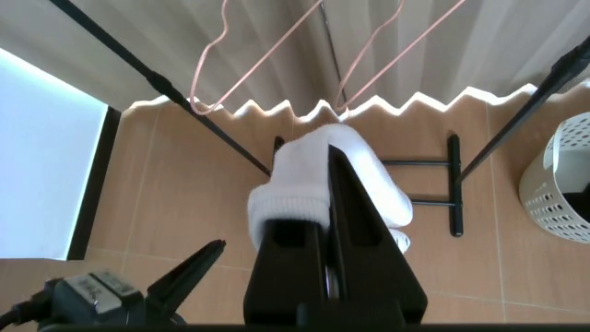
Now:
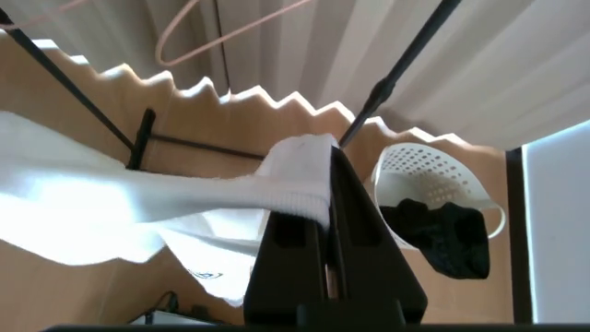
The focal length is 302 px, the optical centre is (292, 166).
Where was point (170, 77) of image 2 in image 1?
[288, 105]
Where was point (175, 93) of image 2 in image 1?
[296, 119]
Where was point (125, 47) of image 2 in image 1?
[251, 87]
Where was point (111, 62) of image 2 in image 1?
[240, 102]
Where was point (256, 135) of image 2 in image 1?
[382, 143]
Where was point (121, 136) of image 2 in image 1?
[260, 165]
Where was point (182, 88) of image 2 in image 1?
[302, 114]
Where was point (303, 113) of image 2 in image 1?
[431, 111]
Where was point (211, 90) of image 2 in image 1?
[328, 110]
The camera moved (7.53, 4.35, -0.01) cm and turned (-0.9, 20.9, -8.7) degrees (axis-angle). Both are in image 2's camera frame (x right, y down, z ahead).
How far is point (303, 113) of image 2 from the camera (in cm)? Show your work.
In image 1: (431, 111)
Lens distortion: small
Without the rotation = (431, 111) rotated by (0.9, -20.9, 8.7) degrees = (319, 123)
Parallax in x = 319 - 303 = 16 px
Pixels from centre = 319 - 292 = 27 px
Depth = (focal length * move right - pixels from centre * move ahead) / parallax = (302 * 7.53 - 27 * (-0.01)) / 16 = (2274.06 - (-0.27)) / 16 = 2274.33 / 16 = 142.1 cm
